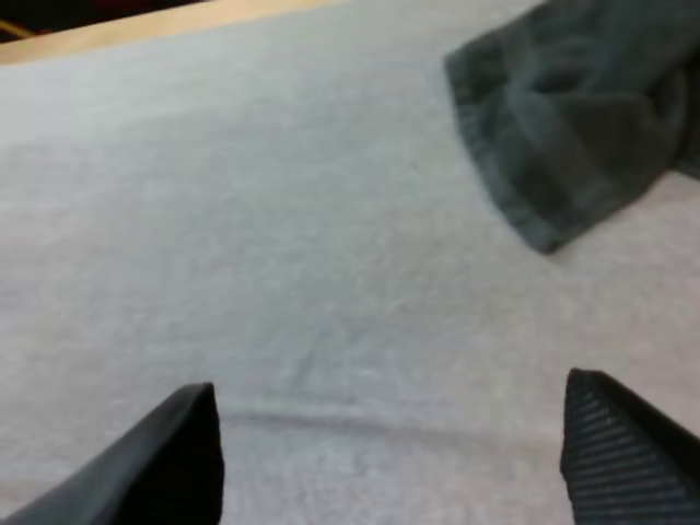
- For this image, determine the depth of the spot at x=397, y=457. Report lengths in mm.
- The spot at x=397, y=457 sits about 388 mm away.
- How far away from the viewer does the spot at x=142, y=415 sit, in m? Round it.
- Roughly 0.47 m.
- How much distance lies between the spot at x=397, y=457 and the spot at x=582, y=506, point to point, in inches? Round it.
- About 11 in, straight-line.
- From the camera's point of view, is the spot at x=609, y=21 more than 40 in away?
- No.
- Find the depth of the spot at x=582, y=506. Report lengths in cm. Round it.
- Estimated at 11 cm.
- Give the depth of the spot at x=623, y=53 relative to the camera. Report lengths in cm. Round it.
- 46 cm, roughly.
